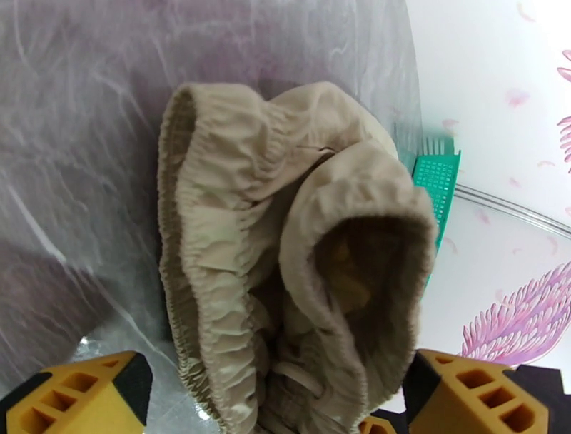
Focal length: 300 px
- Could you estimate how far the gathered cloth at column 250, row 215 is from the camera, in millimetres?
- 90 millimetres
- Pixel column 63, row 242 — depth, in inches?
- 2.9 inches
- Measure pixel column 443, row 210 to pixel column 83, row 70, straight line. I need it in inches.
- 25.1 inches
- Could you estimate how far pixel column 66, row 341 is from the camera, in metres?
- 0.080 metres
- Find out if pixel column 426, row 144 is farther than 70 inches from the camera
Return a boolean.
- false
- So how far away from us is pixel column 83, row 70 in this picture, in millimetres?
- 63 millimetres
